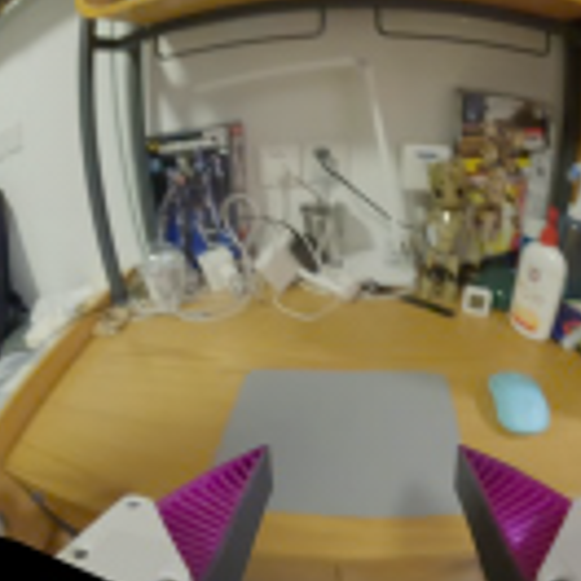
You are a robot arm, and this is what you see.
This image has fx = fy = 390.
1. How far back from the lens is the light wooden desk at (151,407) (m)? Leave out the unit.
0.468
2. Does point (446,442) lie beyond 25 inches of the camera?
no
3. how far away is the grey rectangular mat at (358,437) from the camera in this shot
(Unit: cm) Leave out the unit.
39.3
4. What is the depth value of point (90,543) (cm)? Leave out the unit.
7.5
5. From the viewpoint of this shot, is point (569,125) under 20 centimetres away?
no
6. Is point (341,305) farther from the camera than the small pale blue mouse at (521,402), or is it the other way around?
point (341,305)
